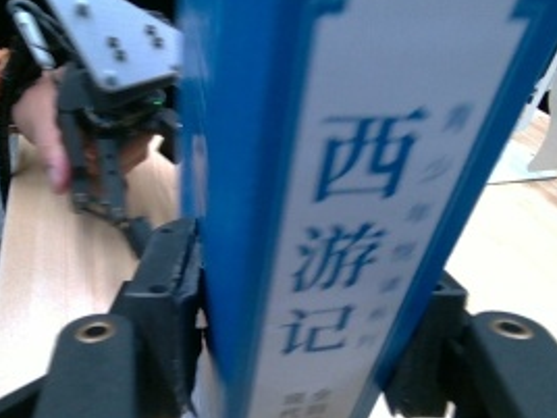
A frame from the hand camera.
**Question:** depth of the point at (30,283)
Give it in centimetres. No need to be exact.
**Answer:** 26

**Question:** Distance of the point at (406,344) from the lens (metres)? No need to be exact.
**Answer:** 0.08

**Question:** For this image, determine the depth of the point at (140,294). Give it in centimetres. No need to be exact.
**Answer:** 7

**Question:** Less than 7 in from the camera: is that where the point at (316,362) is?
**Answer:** yes

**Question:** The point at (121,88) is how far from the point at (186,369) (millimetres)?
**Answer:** 174

